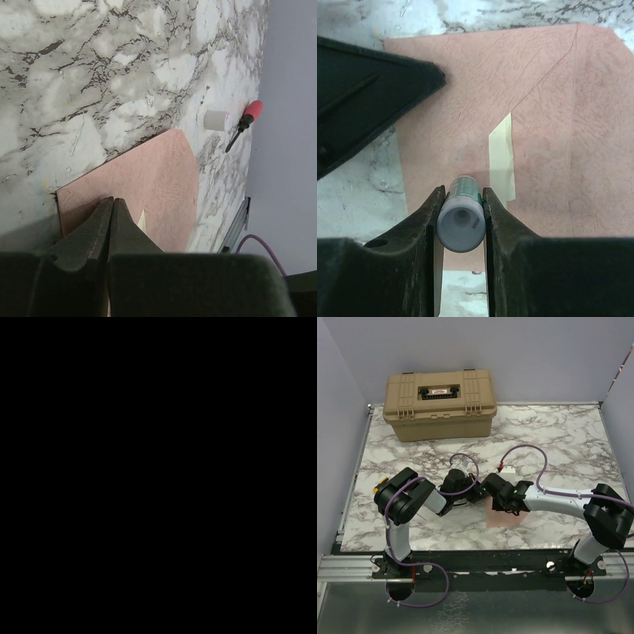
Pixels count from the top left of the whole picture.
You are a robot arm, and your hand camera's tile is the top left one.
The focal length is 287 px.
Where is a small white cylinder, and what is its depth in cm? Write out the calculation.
Pixel: (215, 120)
Edges: (203, 119), (230, 121)
Span in the image = sqrt((230 - 203)**2 + (121 - 119)**2) = 27 px
Real span ~ 2.6 cm
Distance = focal length * real span / span in the image = 287 * 2.6 / 27 = 27.6 cm
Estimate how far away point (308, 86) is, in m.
0.563
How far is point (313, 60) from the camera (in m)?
0.548
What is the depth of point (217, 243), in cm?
46.8
